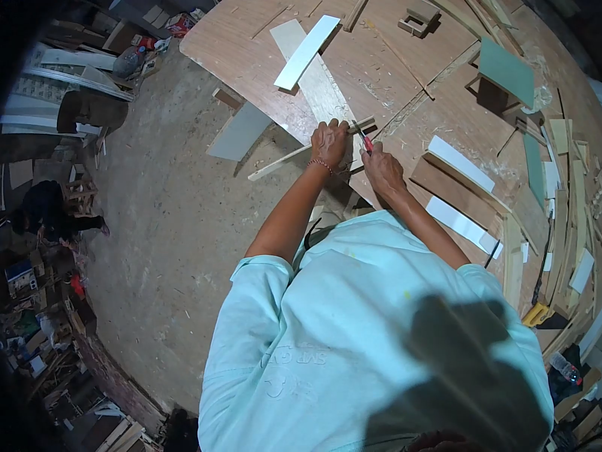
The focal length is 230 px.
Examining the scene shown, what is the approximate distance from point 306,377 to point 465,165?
536mm

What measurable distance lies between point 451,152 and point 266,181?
42.23 inches

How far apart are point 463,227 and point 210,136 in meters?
1.504

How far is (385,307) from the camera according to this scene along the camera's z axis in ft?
0.718

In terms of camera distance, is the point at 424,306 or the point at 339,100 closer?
the point at 424,306

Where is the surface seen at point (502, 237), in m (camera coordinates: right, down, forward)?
(0.536, 0.027, 0.446)

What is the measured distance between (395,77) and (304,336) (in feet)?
1.893

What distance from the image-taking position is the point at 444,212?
0.471 meters

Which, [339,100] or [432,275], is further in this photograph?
[339,100]

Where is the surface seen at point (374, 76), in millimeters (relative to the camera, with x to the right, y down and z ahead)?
(163, -370, 462)

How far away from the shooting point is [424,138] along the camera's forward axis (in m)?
0.459

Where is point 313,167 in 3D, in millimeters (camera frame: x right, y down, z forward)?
(21, -107, 412)

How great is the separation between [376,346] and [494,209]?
515mm

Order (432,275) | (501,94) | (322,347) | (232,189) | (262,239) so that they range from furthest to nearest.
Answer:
1. (232,189)
2. (501,94)
3. (262,239)
4. (432,275)
5. (322,347)

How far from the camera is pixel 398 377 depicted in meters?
0.150

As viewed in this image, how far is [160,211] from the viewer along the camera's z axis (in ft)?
5.373

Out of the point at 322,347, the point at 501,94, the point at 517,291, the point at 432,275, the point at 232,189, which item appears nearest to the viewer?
the point at 322,347

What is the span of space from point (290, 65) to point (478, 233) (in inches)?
24.99

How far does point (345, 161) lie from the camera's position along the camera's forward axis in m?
0.495

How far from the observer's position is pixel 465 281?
0.226 m

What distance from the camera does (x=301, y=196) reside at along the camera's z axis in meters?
0.369

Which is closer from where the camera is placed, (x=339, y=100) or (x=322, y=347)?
(x=322, y=347)

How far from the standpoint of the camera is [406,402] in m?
0.129
